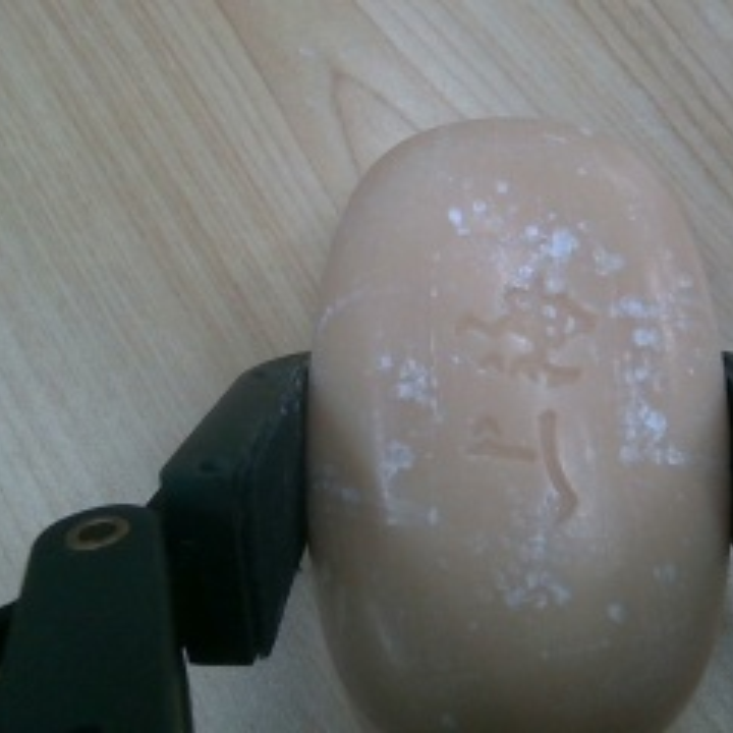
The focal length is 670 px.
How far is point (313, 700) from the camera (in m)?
0.099
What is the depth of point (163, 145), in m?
0.121
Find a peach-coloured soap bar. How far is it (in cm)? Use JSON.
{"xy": [517, 444], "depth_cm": 7.0}
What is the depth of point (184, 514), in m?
0.063
